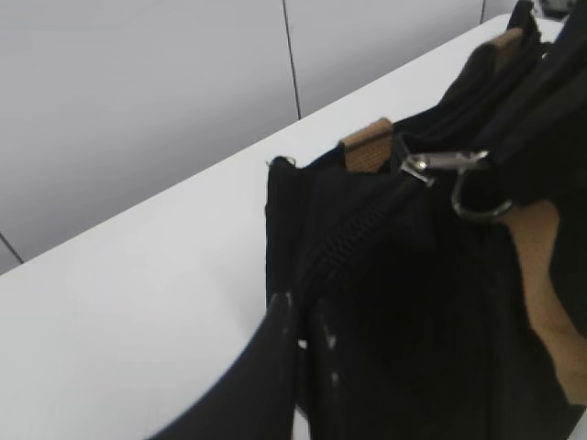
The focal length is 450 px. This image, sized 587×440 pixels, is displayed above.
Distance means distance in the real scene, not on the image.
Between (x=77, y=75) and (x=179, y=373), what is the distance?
1.016 feet

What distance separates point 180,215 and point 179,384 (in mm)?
194

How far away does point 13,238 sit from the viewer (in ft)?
1.60

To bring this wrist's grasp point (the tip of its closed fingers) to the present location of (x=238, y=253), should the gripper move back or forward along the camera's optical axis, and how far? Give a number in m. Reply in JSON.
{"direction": "forward", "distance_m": 0.303}

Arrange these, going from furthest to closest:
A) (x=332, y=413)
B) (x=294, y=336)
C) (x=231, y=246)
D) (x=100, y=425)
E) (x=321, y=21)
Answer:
(x=321, y=21) → (x=231, y=246) → (x=100, y=425) → (x=294, y=336) → (x=332, y=413)

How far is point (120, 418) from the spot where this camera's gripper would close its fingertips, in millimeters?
254

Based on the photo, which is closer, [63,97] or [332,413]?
[332,413]

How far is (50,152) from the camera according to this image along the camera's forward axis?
470 millimetres

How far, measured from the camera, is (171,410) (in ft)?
1.04

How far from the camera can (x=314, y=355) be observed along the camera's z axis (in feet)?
0.31

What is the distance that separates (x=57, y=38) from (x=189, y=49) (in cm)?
13.5

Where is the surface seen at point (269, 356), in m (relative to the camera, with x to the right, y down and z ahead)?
(-0.005, 0.028, 0.086)

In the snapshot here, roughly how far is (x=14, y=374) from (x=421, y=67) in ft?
1.96

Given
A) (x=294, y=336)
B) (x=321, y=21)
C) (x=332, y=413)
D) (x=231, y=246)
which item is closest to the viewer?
(x=332, y=413)

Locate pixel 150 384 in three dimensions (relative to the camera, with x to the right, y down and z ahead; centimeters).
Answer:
(-10.6, 12.9, 32.9)

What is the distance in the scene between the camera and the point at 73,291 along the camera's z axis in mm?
413

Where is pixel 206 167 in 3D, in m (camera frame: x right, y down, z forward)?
(-0.120, -0.054, 0.602)

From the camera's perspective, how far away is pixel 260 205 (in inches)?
18.50

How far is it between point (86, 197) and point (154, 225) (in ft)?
0.35

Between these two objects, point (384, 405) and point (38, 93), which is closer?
point (384, 405)

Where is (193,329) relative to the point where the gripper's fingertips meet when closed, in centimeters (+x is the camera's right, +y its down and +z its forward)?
(-8.5, 6.6, 24.5)

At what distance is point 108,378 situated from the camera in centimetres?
33.7

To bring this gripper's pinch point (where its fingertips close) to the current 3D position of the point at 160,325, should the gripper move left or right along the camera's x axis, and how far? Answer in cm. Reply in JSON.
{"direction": "left", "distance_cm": 11.4}

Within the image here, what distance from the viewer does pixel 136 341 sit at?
0.36m

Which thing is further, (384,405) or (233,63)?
(233,63)

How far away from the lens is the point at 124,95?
490 millimetres

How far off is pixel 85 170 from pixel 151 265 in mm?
156
